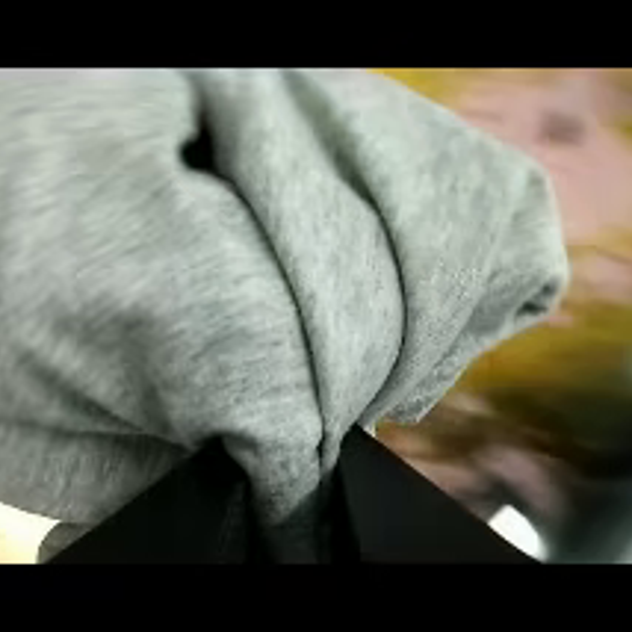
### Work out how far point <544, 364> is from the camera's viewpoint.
About 51.4 cm

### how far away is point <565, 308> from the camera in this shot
About 52.6 cm

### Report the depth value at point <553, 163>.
About 51.7 cm

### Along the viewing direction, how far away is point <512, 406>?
About 49.9 cm

